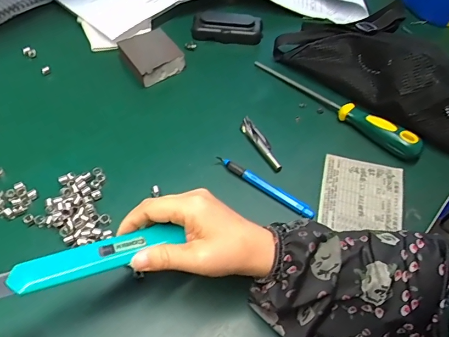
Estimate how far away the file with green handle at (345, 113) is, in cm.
47.4
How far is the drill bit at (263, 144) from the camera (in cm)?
45.2
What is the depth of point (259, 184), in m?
0.41
